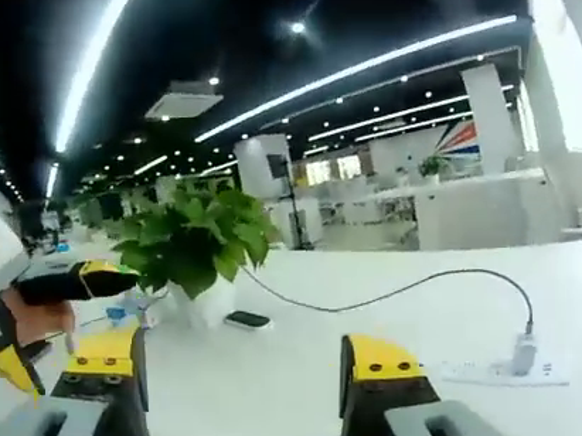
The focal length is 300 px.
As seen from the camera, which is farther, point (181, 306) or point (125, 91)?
point (125, 91)

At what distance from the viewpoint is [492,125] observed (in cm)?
392.8

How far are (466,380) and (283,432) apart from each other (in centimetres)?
24.9

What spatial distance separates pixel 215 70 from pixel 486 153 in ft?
13.95

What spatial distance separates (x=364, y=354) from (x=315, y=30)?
137.08 inches

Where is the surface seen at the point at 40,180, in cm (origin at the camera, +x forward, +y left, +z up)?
(439.2, 494.0, 65.4)

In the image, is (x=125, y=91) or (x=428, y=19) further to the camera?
(x=125, y=91)

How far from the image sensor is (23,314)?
186mm

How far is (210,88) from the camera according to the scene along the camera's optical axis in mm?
3632

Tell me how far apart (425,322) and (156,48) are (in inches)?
132.97

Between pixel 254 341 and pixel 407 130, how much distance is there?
549.1cm

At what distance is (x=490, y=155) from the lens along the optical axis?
13.054ft

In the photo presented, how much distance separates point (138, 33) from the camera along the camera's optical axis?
2284mm

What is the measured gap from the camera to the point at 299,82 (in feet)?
13.26

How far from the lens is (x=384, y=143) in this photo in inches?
212.76

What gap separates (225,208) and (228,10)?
2.63m

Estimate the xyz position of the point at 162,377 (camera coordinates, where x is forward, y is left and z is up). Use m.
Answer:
(0.440, 0.216, -0.287)

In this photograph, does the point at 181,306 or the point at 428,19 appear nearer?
the point at 181,306

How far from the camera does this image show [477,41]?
3.26 m

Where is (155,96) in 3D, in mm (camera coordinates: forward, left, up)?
(3648, 1883, 1693)

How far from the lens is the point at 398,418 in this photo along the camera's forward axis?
6.1cm

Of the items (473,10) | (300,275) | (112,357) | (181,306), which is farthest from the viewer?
(473,10)

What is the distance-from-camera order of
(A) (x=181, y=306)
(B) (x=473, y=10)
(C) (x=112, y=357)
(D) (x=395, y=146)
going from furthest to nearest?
(D) (x=395, y=146) → (B) (x=473, y=10) → (A) (x=181, y=306) → (C) (x=112, y=357)
